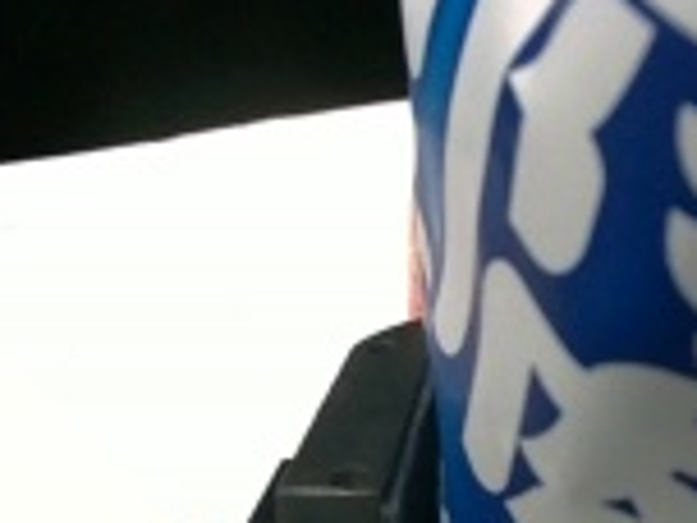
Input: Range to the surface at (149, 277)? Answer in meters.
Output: 0.466 meters
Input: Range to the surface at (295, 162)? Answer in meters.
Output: 0.540 meters
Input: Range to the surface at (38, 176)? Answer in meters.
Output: 0.516 meters
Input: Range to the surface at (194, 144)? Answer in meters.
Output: 0.548 meters
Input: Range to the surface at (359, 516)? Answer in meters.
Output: 0.080 meters
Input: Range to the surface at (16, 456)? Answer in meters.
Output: 0.387 meters
